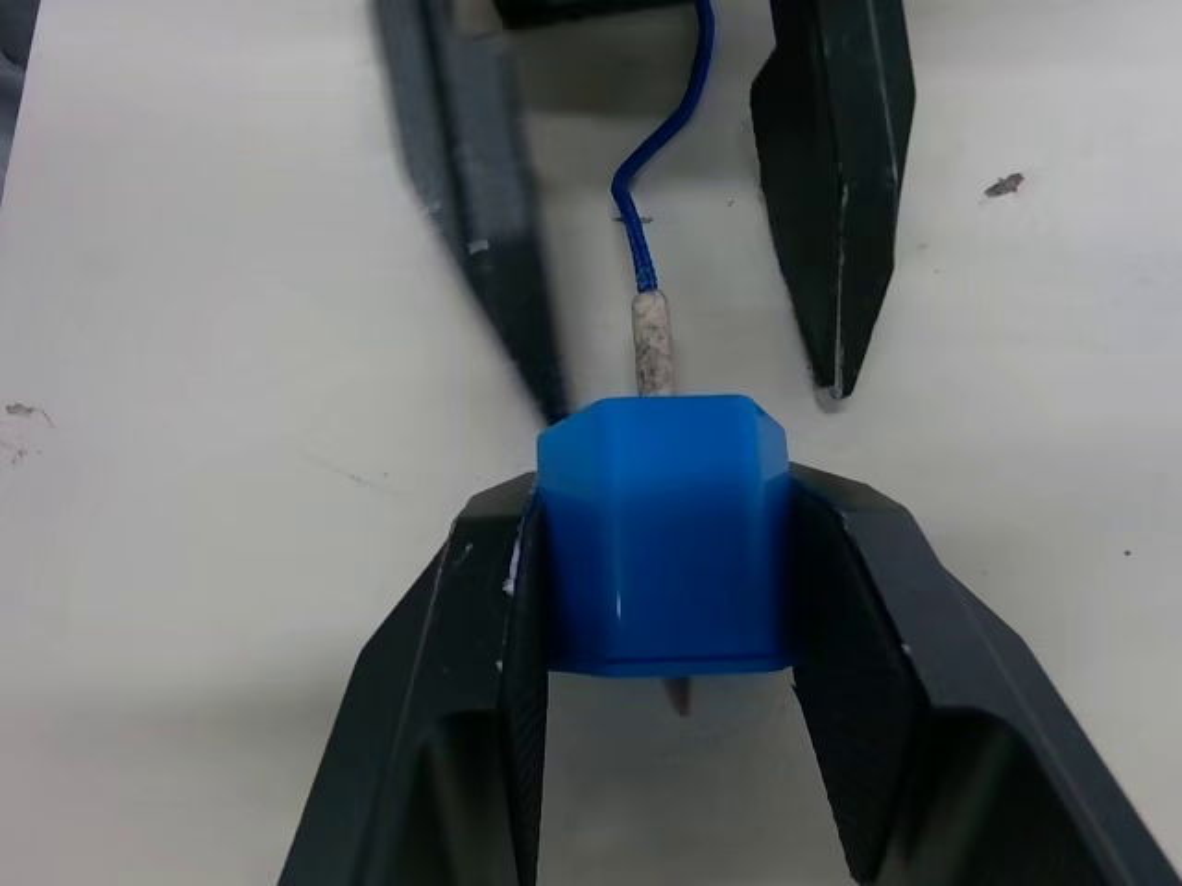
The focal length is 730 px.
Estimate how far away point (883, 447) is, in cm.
10.5
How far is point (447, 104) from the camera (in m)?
0.10
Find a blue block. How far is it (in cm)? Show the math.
Position in the image: (660, 554)
Edge pixels: (660, 397), (668, 676)
Size in pixels = sqrt((668 - 660)^2 + (676 - 397)^2) = 279 px
Real size: about 3.0 cm
Distance from the camera = focal length * real size / size in pixels = 730 * 3.0 / 279 = 7.8 cm
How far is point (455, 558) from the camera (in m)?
0.07
